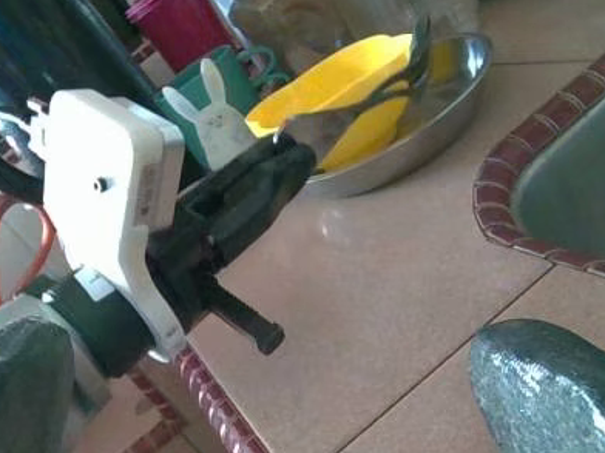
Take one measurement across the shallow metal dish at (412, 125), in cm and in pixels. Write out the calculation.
True span: about 12.1 cm
Opposite edges: (351, 194), (488, 42)
Span in the image = sqrt((488 - 351)^2 + (194 - 42)^2) = 205 px
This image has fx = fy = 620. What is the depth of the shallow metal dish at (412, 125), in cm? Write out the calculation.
Depth = focal length * true span / span in the image = 620 * 12.1 / 205 = 36.6 cm
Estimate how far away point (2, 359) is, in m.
0.08
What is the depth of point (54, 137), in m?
0.22
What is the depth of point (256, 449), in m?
0.27
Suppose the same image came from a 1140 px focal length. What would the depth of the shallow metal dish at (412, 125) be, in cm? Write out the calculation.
Depth = focal length * true span / span in the image = 1140 * 12.1 / 205 = 67.3 cm
